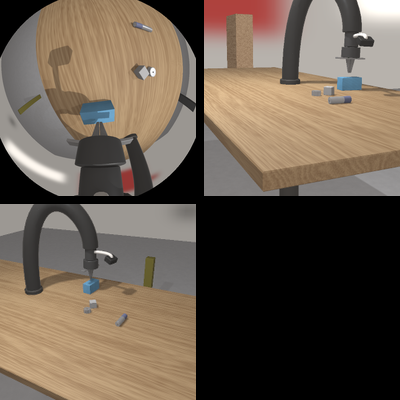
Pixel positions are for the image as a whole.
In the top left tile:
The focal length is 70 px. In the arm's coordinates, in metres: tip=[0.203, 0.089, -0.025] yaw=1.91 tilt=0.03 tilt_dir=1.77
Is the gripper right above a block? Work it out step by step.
Block: at (97, 112)
Spot straight below the gripper: (99, 117)
Gap right in the image ~ -0.003 m
Gap up in the image ~ 0.016 m
Image right, in the arm's axes = (cos(yaw), sin(yaw)) = (cos(1.91), sin(1.91)) = (-0.333, 0.943)
Image up, in the arm's axes = (-sin(yaw), cos(yaw)) = (-0.943, -0.333)
Move = gap right * image right + gap up * image up = -0.003 * (-0.333, 0.943) + 0.016 * (-0.943, -0.333) = (-0.014, -0.008) m
New position = tip + move = (0.203, 0.089) + (-0.014, -0.008) = (0.189, 0.081) m
Length of the move = sqrt((-0.014)**2 + (-0.008)**2) = 0.016 m
Lined up (within 0.02 m)? 0.016 < 0.02, so yes
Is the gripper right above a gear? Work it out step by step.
Gear: at (151, 72)
Spot straight below the gripper: (99, 117)
Gap right in the image ~ 0.166 m
Gap up in the image ~ 0.119 m
Image right, in the arm's axes = (cos(yaw), sin(yaw)) = (cos(1.91), sin(1.91)) = (-0.333, 0.943)
Image up, in the arm's axes = (-sin(yaw), cos(yaw)) = (-0.943, -0.333)
Move = gap right * image right + gap up * image up = 0.166 * (-0.333, 0.943) + 0.119 * (-0.943, -0.333) = (-0.167, 0.117) m
New position = tip + move = (0.203, 0.089) + (-0.167, 0.117) = (0.036, 0.206) m
Length of the move = sqrt((-0.167)**2 + 0.117**2) = 0.204 m
Lined up (within 0.02 m)? 0.204 >= 0.02, so no
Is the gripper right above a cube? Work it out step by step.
Cube: at (141, 72)
Spot straight below the gripper: (99, 117)
Gap right in the image ~ 0.113 m
Gap up in the image ~ 0.111 m
Image right, in the arm's axes = (cos(yaw), sin(yaw)) = (cos(1.91), sin(1.91)) = (-0.333, 0.943)
Image up, in the arm's axes = (-sin(yaw), cos(yaw)) = (-0.943, -0.333)
Move = gap right * image right + gap up * image up = 0.113 * (-0.333, 0.943) + 0.111 * (-0.943, -0.333) = (-0.142, 0.070) m
New position = tip + move = (0.203, 0.089) + (-0.142, 0.070) = (0.061, 0.159) m
Length of the move = sqrt((-0.142)**2 + 0.070**2) = 0.158 m
Lined up (within 0.02 m)? 0.158 >= 0.02, so no
